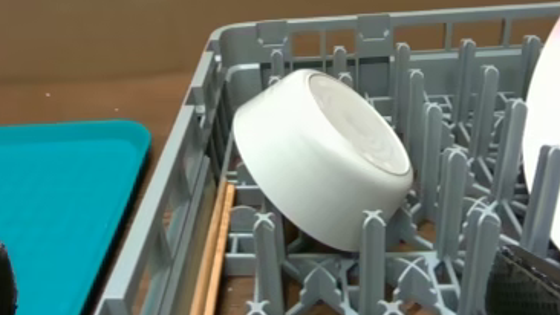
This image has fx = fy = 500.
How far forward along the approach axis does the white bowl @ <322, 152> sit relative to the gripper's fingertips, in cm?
15.0 centimeters

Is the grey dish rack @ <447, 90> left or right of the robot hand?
right

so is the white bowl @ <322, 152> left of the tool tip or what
no

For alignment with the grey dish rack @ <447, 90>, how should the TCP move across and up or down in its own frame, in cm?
18.5 centimeters to the right, 12.5 centimeters down

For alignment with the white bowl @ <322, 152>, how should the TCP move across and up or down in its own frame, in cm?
3.8 centimeters to the right, 6.7 centimeters down

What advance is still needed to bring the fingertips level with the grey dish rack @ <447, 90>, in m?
0.352 meters

